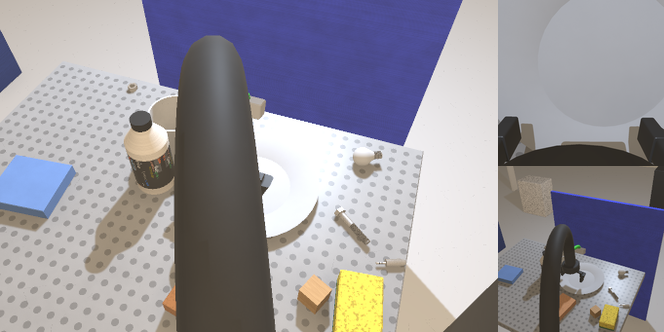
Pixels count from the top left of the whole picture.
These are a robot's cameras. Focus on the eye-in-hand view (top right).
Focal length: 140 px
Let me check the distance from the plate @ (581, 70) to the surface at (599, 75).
around 1.6 centimetres
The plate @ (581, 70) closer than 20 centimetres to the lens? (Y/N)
Y
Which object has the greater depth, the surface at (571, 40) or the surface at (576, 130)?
the surface at (576, 130)
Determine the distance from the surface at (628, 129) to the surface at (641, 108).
around 2.5 centimetres
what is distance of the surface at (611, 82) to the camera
around 12.8 centimetres
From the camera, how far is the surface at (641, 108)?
around 13.8 centimetres
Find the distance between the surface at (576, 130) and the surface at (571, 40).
around 8.5 centimetres
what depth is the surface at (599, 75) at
around 12.6 centimetres
